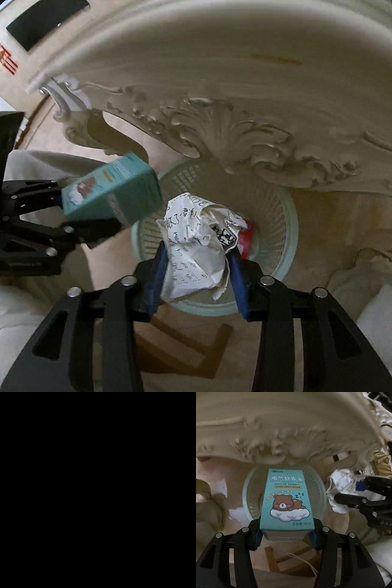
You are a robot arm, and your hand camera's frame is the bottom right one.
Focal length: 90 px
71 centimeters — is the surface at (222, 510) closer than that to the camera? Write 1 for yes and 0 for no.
1
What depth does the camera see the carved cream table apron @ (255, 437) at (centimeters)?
Its depth is about 11.6 centimeters.
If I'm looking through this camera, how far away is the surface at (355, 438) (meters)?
Roughly 0.179 meters.
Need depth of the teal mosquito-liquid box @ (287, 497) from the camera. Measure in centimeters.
Somewhere near 9.1 centimeters.
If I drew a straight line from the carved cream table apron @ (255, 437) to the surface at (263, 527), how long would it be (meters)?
About 0.126 meters apart.
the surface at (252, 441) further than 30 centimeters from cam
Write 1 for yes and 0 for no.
0
